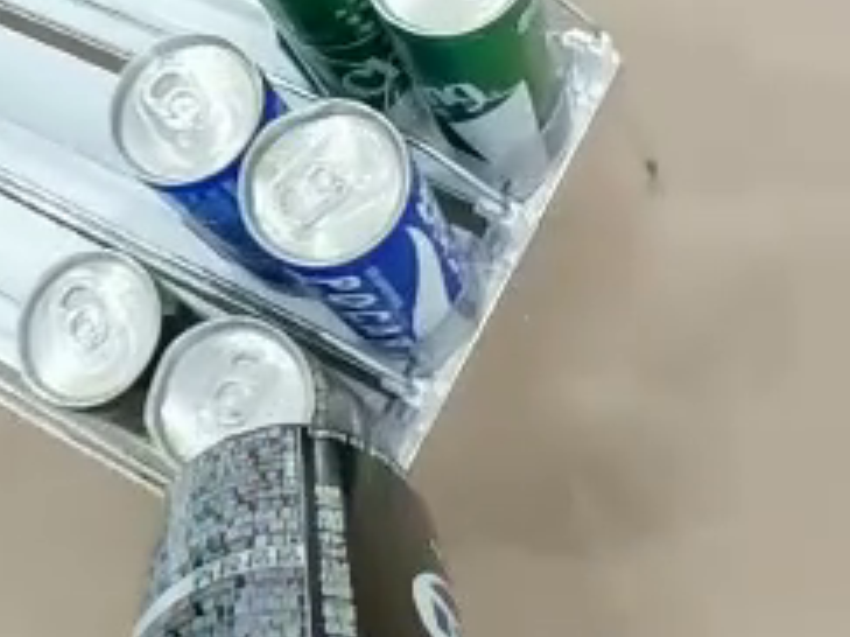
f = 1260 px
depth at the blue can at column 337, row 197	36.2 centimetres
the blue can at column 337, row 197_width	4.4 centimetres
